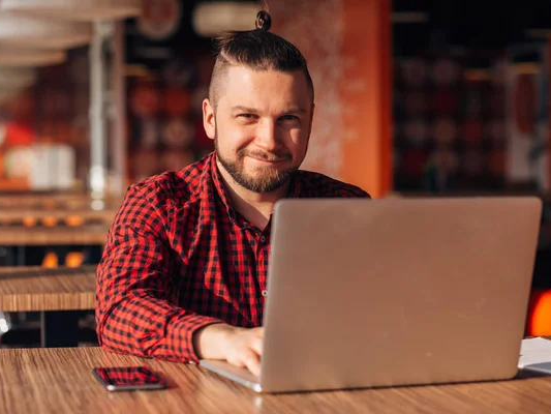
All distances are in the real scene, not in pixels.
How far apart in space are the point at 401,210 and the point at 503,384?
0.40 m

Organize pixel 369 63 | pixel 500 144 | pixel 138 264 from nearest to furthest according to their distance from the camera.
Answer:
1. pixel 138 264
2. pixel 369 63
3. pixel 500 144

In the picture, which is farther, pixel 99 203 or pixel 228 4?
pixel 228 4

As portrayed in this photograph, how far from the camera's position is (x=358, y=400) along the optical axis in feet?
4.83

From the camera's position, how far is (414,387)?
1.55 metres

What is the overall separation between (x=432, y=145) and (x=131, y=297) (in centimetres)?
1457

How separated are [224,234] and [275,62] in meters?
0.41

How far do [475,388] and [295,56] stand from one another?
32.8 inches

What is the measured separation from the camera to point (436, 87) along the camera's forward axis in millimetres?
16097

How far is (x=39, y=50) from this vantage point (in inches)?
433

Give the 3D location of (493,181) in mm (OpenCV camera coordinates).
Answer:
(3732, -433, 16407)

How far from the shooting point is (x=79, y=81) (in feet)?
66.0

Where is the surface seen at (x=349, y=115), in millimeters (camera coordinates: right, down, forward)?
(666, -819, 8564)

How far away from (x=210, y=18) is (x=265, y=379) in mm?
10326

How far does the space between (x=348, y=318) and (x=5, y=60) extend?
1094 cm

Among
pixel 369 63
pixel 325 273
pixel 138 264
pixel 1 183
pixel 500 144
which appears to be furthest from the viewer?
pixel 1 183

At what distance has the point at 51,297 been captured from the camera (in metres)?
2.73

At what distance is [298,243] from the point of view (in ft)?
4.51

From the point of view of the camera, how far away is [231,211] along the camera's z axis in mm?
2147

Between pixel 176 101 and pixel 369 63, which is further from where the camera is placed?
pixel 176 101

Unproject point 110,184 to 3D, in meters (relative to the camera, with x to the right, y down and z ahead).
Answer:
(-2.67, -0.36, 15.39)

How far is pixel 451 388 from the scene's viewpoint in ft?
5.11

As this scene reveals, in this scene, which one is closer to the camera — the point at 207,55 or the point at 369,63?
the point at 369,63
